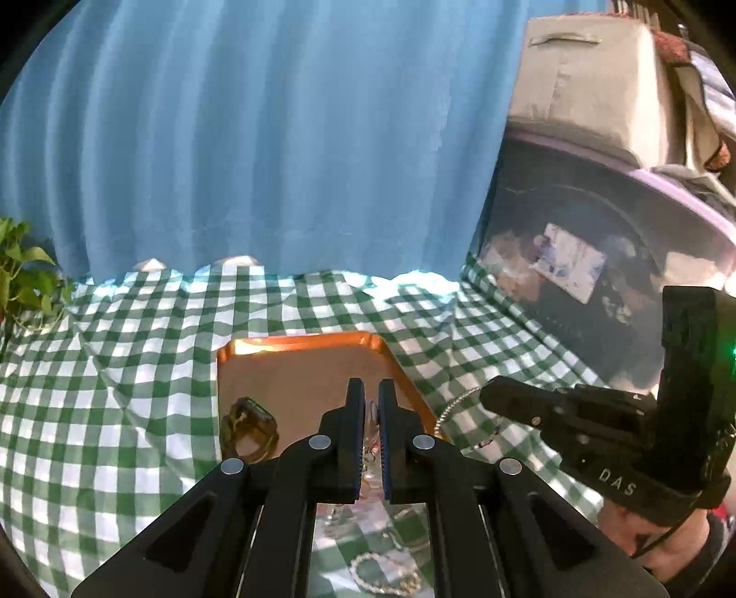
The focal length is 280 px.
Seen from the camera, the orange tray located at (295, 350) lies at a depth of 0.40 m.
The camera is separated from the point at (589, 430) by 0.09 m.
The distance of the orange tray located at (295, 350) from the point at (589, 430) is about 0.37 m.
The distance between the lens and the point at (216, 356) is 0.33 m.
Relative to the camera, the point at (411, 300) is deeper than the point at (283, 241) by 0.11 m.
Relative to the camera, the point at (511, 134) sits at a depth of 0.51 m.
The distance from the point at (362, 110) to the point at (602, 317) is 0.58 m.
The point at (602, 317) sits 0.40 m from the camera.
